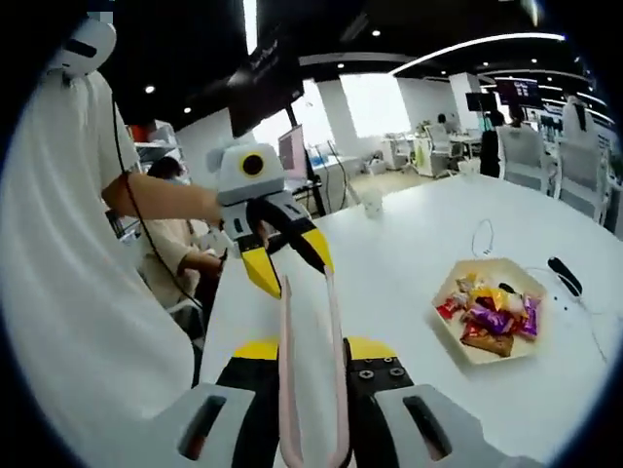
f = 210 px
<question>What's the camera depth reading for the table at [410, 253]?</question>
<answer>approx. 40.5 cm</answer>
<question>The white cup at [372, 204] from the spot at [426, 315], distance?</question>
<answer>approx. 40.0 cm</answer>
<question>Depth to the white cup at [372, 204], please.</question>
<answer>approx. 59.5 cm</answer>
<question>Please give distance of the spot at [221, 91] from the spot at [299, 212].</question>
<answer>approx. 431.1 cm</answer>
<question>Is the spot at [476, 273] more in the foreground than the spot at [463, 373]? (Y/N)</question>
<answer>N</answer>
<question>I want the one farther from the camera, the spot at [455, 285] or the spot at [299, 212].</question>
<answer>the spot at [455, 285]</answer>
